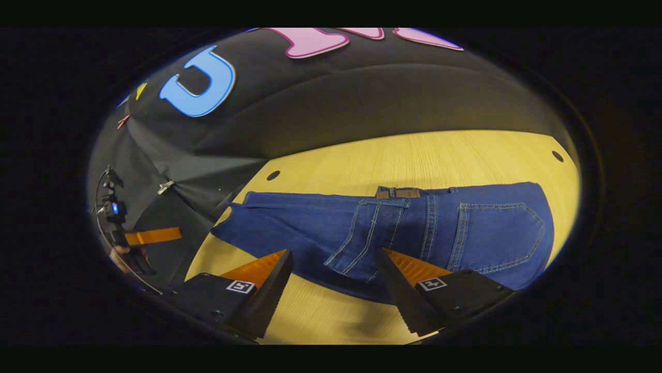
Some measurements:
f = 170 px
Question: What's the camera's distance to the point at (216, 94)?
Answer: approx. 29 cm

Question: Between the point at (454, 160) and the point at (370, 289), what's closest to the camera?
Answer: the point at (370, 289)

Question: Given 14 cm, is the point at (440, 95) nearer the camera than that?
Answer: nope

Question: what is distance of the point at (333, 199) to the camera
Answer: approx. 28 cm

Question: How far off is the point at (365, 156) from whoever took this picture?
Answer: approx. 36 cm

Question: What's the distance from my viewpoint to the point at (422, 126)?
Answer: approx. 33 cm

